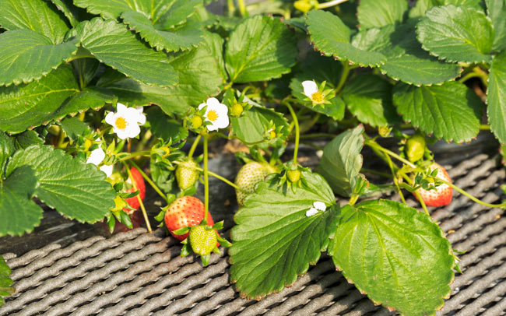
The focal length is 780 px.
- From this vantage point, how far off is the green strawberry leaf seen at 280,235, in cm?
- around 53.4 cm
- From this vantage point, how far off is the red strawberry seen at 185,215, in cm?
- around 54.1 cm
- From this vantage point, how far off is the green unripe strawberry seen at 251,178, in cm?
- around 57.8 cm
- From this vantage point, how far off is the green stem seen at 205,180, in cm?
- around 55.6 cm
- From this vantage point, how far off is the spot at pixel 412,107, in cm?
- around 60.0 cm
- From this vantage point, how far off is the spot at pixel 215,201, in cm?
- around 61.4 cm
